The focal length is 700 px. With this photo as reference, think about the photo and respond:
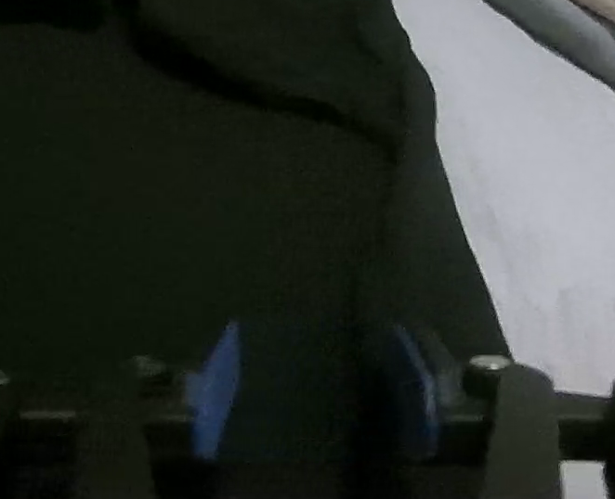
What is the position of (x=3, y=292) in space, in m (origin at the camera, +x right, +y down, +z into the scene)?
(-0.072, 0.012, 0.153)

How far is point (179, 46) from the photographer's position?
0.224 metres

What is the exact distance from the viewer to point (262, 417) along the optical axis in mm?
161

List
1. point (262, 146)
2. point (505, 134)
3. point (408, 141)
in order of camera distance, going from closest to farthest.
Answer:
1. point (262, 146)
2. point (408, 141)
3. point (505, 134)

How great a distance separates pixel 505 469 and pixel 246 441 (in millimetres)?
90

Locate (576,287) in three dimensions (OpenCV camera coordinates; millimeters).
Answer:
(109, 17, 269)

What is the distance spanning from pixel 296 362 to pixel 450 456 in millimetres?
90

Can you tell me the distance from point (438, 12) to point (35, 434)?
0.335 meters

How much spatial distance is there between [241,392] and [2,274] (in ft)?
0.210

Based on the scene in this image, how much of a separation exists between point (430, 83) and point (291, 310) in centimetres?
14.1

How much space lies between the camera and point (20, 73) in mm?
192

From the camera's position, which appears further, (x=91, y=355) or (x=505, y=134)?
(x=505, y=134)

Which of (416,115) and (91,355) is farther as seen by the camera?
(416,115)

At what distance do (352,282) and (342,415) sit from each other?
47mm

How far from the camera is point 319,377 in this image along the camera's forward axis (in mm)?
180

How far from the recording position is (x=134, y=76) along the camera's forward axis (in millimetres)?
214

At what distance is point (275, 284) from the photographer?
7.63 inches

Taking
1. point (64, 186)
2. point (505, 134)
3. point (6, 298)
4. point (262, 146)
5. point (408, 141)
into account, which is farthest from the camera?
point (505, 134)

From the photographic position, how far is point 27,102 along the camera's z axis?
0.613ft

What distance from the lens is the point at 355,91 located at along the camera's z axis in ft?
0.846

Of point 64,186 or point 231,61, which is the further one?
point 231,61

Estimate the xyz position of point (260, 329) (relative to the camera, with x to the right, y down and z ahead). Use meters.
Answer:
(-0.012, 0.021, 0.183)

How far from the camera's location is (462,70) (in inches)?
13.04
